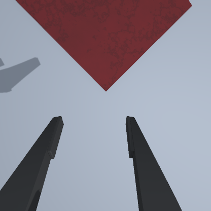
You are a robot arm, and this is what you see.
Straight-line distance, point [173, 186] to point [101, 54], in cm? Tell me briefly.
36 cm
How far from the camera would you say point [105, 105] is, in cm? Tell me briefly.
I'd estimate 32 cm.
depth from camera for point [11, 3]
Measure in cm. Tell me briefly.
Around 26 cm.
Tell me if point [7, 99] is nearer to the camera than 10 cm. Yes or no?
no
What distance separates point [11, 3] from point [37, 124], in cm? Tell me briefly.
Around 21 cm, point to point.
